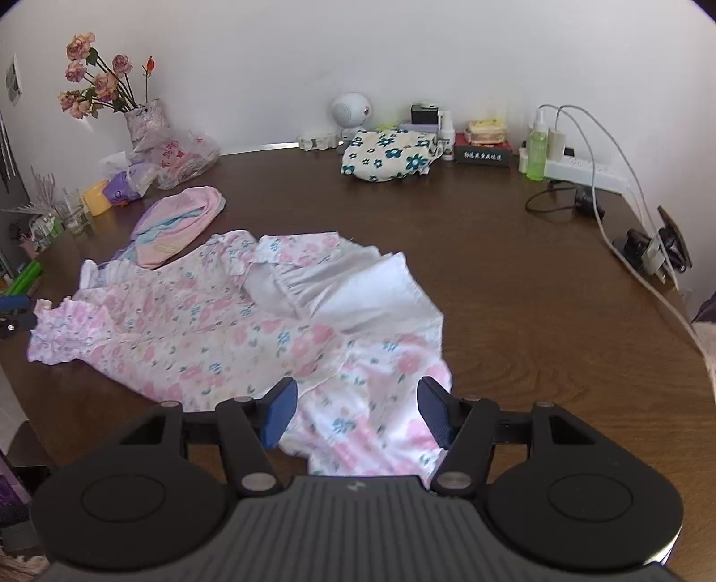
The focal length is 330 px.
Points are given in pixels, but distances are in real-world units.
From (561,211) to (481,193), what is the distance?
12.7 cm

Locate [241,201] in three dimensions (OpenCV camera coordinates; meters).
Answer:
(-0.207, -0.181, 0.548)

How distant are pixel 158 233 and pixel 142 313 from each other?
0.201 metres

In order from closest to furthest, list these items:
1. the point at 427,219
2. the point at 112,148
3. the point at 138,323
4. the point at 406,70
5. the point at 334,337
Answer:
the point at 334,337
the point at 138,323
the point at 427,219
the point at 406,70
the point at 112,148

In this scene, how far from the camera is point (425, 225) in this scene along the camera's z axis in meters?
0.410

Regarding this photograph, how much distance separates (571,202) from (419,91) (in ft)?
1.250

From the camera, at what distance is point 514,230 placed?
15.08 inches

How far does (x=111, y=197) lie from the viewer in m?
0.687

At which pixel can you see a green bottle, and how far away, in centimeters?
[535,148], 46.2 centimeters

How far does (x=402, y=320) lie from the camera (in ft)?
0.919

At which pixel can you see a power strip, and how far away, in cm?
[581, 172], 45.9 cm

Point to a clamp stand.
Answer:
(658, 250)

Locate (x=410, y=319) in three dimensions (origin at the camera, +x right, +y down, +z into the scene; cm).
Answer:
(4.3, 1.4, 28.1)

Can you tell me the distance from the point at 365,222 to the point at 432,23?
0.456 meters

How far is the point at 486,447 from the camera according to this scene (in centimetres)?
6.7

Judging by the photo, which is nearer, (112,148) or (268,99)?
(268,99)

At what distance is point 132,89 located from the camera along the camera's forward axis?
26.88 inches

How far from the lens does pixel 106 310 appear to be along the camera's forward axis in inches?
11.93

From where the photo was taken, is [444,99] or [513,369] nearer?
[513,369]

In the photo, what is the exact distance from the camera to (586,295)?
28.7 cm
